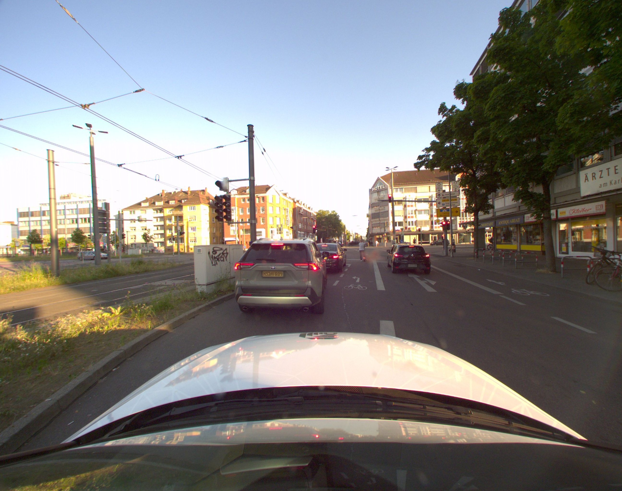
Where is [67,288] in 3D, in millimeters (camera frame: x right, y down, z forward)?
(-9885, 1732, 9262)

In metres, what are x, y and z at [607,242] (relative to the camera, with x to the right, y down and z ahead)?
(14.77, -0.06, 11.77)

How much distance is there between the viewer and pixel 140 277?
12179 mm

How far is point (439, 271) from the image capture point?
1171 cm

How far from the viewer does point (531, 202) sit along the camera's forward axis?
1048cm

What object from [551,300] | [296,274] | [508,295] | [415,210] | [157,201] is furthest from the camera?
[157,201]

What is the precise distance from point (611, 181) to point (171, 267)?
81.9 ft

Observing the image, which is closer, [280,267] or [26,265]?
[280,267]

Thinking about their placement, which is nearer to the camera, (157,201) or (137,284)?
(137,284)

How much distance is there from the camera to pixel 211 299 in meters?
5.91

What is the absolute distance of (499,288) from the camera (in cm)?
748

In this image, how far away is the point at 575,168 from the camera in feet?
44.2

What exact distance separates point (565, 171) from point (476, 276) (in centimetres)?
1412

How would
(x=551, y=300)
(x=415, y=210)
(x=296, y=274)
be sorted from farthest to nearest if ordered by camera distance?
(x=415, y=210) → (x=551, y=300) → (x=296, y=274)

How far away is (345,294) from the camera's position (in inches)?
275

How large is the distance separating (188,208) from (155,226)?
16215mm

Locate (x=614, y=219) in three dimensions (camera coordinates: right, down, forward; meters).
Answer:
(14.74, -1.17, 11.47)

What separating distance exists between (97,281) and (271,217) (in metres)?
60.9

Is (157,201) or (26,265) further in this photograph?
(157,201)

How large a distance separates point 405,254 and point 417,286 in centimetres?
311

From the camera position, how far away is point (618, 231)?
1145 cm

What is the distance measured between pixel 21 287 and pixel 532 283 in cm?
1917

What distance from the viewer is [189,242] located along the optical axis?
7282cm
